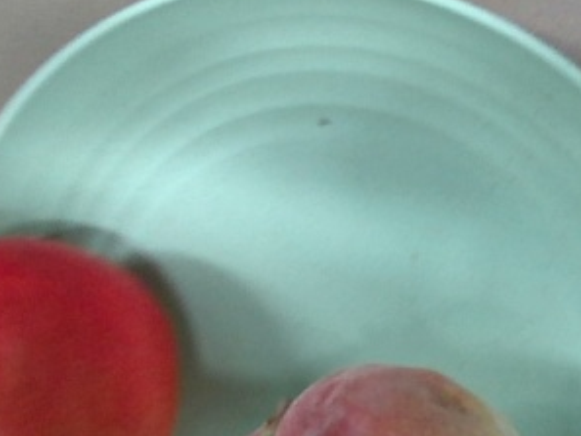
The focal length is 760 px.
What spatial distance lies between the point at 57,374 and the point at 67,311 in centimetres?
1.6

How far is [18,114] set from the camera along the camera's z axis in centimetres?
21.6

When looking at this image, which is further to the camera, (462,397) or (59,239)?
(59,239)

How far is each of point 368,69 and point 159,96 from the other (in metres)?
0.06

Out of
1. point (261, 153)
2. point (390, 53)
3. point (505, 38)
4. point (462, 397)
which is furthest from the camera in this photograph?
point (261, 153)

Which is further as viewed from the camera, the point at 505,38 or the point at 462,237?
the point at 462,237

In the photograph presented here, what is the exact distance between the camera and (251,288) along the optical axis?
8.70 inches

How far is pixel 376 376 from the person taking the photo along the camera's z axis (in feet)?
0.45

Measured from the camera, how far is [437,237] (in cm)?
19.7

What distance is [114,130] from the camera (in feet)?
0.73

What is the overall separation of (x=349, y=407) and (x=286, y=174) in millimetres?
94

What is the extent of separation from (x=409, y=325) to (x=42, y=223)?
111mm

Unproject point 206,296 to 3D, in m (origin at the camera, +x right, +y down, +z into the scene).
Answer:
(-0.024, 0.023, 0.227)

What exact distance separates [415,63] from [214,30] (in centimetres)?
5.3

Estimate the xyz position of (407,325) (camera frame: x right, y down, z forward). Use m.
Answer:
(0.032, 0.029, 0.204)

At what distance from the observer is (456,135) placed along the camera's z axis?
7.47 inches

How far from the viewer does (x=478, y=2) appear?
0.19 meters

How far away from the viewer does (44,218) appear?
23.4 cm

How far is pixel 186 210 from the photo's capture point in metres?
0.22

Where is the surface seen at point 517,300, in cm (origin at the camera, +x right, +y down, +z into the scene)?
(5.9, 2.1, 19.0)

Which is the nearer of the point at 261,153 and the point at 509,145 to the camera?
the point at 509,145

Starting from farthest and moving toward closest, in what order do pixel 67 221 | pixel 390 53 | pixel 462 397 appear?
pixel 67 221 → pixel 390 53 → pixel 462 397
